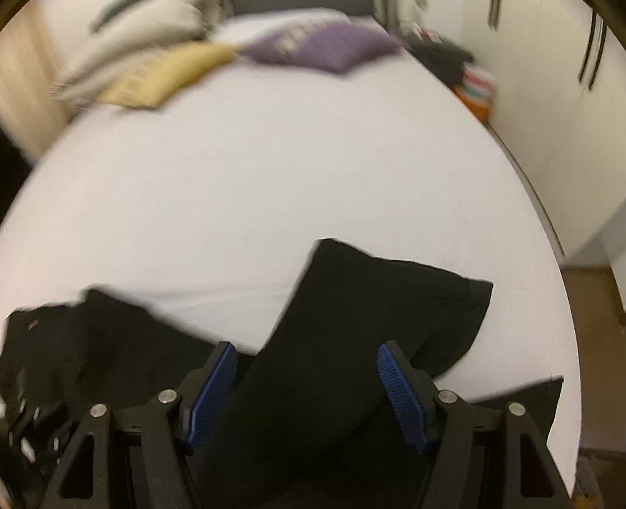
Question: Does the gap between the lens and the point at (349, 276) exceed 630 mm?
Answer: no

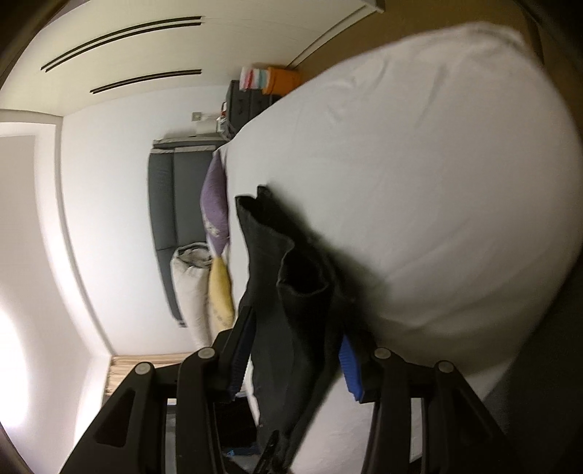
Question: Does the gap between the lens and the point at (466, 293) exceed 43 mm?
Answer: yes

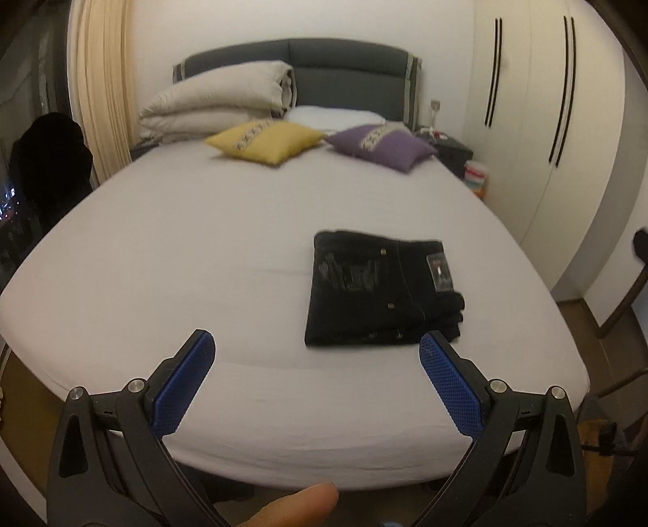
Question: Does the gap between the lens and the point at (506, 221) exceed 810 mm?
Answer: yes

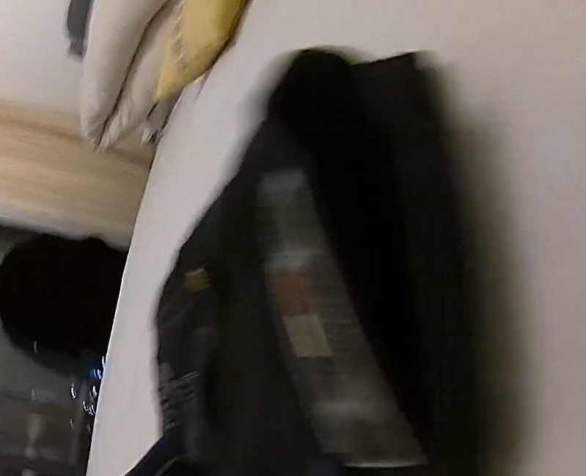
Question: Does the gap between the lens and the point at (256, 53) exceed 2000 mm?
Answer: no

